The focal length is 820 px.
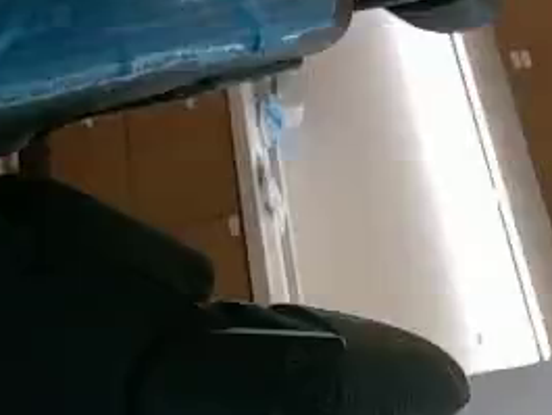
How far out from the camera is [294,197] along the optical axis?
2.163m

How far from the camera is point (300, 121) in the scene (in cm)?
230.0

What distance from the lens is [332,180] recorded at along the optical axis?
217.5cm

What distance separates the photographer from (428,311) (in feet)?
6.335

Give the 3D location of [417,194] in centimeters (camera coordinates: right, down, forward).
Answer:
(37.1, -3.2, 210.1)

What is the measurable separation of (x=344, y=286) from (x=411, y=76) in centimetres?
68.5

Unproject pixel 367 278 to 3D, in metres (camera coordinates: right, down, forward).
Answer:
(0.229, 0.175, 2.003)

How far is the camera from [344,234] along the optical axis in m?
2.080

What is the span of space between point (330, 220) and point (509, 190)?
468mm

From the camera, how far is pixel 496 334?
1.871 m

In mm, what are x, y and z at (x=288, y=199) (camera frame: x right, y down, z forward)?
(38, -21, 2162)

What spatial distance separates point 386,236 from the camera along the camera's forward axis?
2.055 metres

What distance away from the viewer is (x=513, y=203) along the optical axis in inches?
74.28

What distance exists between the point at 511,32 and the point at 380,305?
0.778 m

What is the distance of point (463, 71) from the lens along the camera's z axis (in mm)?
2112
